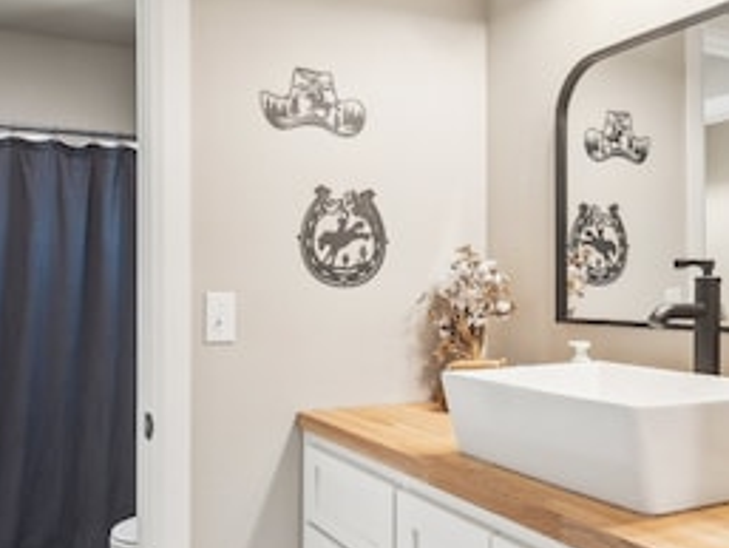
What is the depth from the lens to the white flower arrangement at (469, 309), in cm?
198.4
